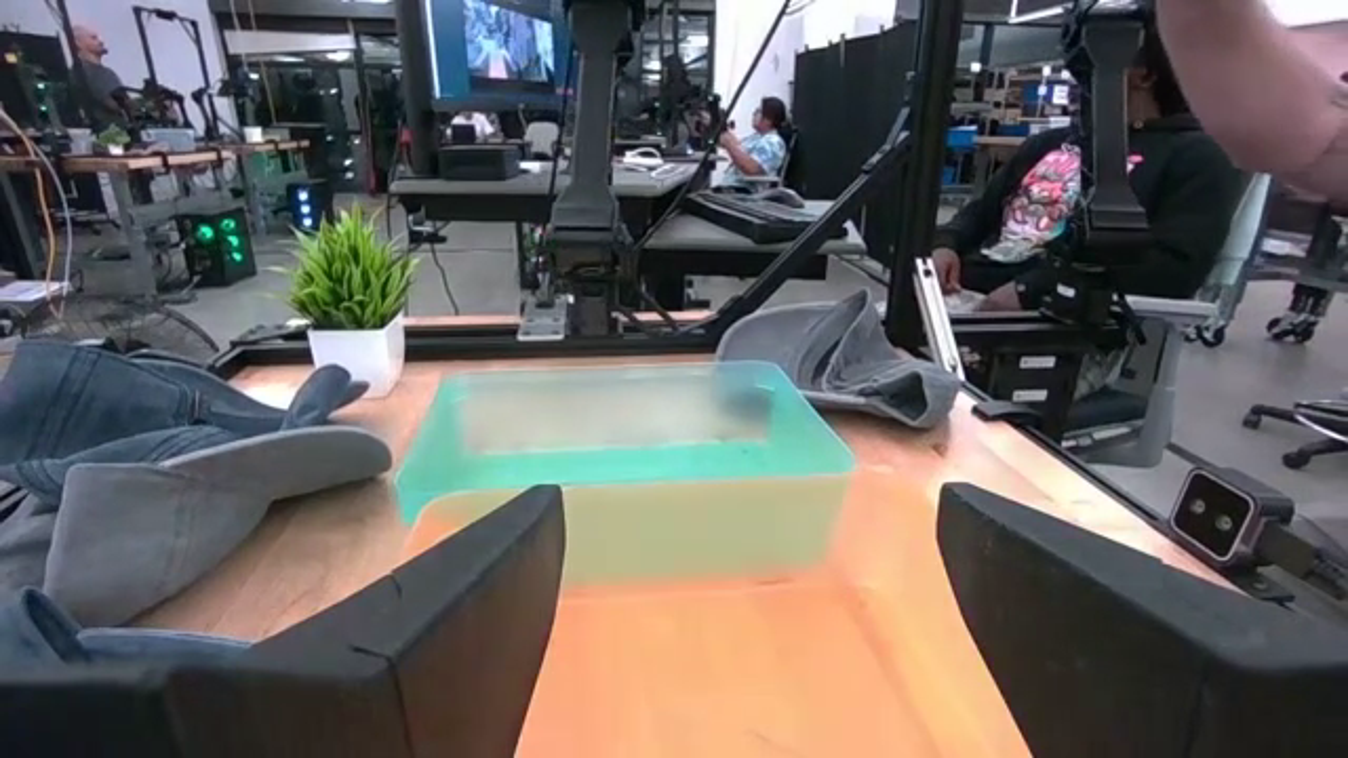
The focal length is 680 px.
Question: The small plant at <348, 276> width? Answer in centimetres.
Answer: 10.9 cm

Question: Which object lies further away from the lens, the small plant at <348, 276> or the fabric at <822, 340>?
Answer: the fabric

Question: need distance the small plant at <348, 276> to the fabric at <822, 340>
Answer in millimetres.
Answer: 448 mm

